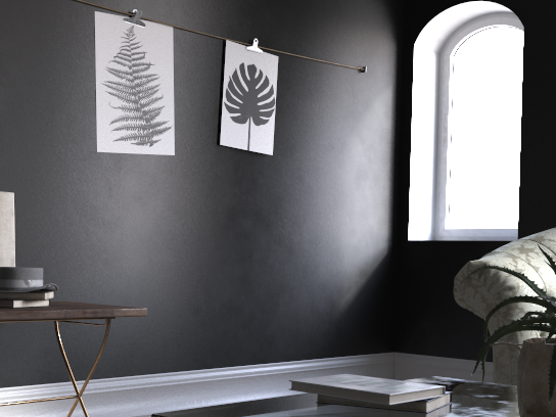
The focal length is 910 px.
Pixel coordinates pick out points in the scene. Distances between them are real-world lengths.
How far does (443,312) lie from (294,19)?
205 centimetres

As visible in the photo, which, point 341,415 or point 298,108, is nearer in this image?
point 341,415

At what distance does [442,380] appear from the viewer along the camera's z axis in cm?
264

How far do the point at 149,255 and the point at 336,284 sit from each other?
1.45 m

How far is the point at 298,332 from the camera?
5362 millimetres

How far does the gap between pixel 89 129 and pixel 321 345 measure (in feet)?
6.61

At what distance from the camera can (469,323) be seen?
5.63 meters

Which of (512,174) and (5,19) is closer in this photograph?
(5,19)

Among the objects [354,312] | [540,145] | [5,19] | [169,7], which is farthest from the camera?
[354,312]

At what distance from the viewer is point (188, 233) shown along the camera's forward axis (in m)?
4.78

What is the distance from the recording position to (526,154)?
5432 millimetres

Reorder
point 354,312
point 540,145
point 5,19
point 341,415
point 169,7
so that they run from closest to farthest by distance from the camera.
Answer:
point 341,415
point 5,19
point 169,7
point 540,145
point 354,312

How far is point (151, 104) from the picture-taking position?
4629 mm

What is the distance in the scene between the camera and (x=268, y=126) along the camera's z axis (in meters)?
5.19

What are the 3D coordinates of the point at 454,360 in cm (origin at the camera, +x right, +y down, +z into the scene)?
(113, 97, 568)

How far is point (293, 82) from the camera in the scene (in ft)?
17.6

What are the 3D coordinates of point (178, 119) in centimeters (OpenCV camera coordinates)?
(-51, -46, 475)

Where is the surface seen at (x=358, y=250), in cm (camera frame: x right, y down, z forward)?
(51, 27, 578)

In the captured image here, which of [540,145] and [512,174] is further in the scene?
[512,174]

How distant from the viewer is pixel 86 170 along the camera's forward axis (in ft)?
14.3

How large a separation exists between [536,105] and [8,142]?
3051 millimetres

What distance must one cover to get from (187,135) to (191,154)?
102mm

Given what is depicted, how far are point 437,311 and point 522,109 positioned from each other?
1.39m
